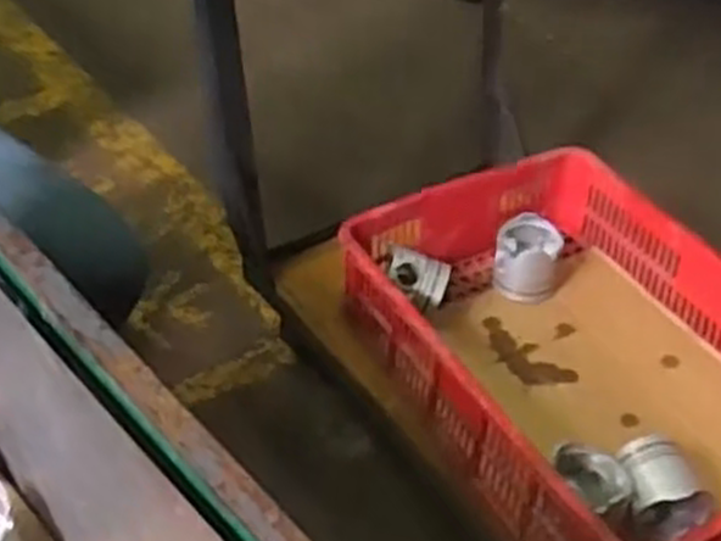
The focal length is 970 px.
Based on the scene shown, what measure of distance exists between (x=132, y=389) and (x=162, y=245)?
106.4cm

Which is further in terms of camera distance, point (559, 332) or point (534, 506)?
point (559, 332)

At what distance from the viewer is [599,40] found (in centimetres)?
209.6

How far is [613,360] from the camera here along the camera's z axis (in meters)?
1.294

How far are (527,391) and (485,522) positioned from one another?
187mm

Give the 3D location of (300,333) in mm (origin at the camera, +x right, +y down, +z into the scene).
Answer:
(-85, 88, 1367)

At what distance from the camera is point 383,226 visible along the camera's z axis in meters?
1.317

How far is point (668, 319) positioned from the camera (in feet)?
4.330

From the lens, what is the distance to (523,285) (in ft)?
4.478

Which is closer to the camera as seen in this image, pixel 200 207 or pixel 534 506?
pixel 534 506

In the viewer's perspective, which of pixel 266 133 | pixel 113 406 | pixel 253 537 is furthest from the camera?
pixel 266 133

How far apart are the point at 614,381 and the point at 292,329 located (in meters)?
0.447

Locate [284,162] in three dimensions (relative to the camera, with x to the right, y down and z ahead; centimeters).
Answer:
(-14.6, -20.6, 185.9)

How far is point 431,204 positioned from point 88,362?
0.820 m

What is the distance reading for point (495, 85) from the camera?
148.2cm

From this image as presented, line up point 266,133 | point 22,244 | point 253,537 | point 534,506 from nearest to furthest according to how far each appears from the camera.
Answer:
point 253,537 < point 22,244 < point 534,506 < point 266,133

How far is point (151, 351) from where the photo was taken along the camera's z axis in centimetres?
149.5

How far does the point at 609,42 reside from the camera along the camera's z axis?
2.088 meters

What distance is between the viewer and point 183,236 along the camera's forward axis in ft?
5.312

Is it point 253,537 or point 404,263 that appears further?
point 404,263

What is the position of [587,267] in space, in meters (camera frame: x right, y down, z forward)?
(0.328, -0.004, 1.408)

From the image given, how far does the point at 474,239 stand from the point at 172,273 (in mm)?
522

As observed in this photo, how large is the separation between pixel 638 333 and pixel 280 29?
1.241m
